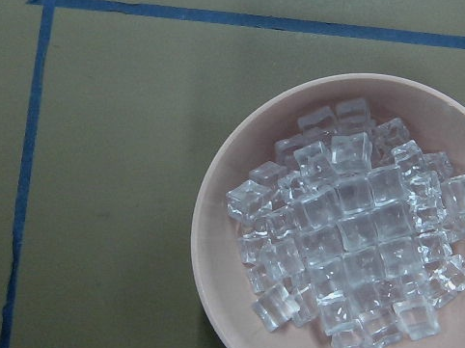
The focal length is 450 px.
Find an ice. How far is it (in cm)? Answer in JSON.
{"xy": [275, 307], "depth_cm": 31.5}
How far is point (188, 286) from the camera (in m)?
0.363
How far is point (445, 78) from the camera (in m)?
0.361
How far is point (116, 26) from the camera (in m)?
0.368
